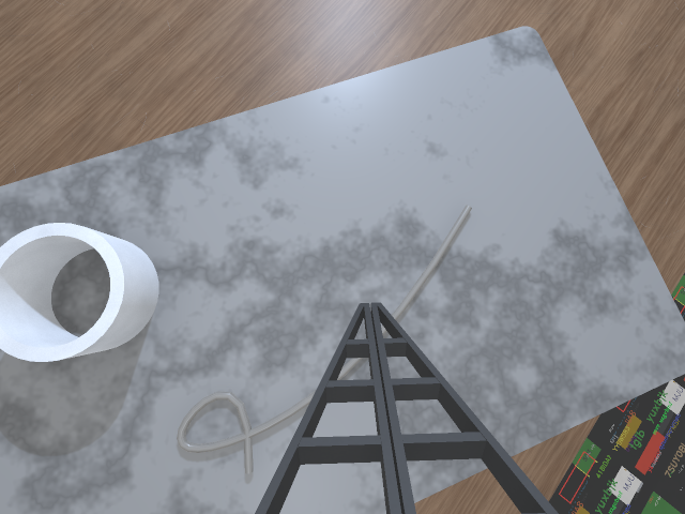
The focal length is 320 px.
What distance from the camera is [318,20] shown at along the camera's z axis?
316 millimetres

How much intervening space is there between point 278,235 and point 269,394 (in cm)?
13.3

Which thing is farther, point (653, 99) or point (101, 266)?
point (653, 99)

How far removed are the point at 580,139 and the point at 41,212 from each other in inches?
19.56

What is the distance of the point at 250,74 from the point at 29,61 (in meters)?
0.198

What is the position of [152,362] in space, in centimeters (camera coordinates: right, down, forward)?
(-15.4, 8.5, 26.0)

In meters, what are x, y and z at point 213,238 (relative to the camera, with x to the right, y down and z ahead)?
(-0.112, -0.016, 0.278)

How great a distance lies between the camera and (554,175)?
308 mm

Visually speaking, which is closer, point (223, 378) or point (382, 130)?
point (223, 378)

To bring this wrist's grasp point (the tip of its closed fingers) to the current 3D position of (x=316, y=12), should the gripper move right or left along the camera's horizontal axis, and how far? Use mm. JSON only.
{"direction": "left", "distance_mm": 37}

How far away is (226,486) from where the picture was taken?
25.0 centimetres

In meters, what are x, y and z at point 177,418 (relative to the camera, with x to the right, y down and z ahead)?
(-0.131, 0.128, 0.255)

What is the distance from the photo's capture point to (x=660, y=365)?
11.31 inches

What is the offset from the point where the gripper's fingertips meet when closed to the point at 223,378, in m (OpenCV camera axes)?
(-0.108, 0.079, 0.138)

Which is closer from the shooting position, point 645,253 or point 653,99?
point 645,253

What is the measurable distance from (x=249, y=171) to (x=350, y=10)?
195 millimetres

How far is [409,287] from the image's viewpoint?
283 millimetres

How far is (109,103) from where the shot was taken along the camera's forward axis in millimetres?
290

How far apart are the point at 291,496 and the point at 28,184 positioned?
0.339 meters

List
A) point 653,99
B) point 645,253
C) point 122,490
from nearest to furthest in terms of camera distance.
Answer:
point 122,490 < point 645,253 < point 653,99

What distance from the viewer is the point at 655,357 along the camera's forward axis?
288mm

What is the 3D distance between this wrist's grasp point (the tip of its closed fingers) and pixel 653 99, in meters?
0.411

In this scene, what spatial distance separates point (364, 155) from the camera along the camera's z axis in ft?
0.979

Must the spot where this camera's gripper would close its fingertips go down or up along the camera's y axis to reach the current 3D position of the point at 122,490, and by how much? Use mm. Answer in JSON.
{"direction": "down", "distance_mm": 159}

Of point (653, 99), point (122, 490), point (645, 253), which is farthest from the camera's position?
point (653, 99)

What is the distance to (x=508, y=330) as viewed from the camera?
0.283m
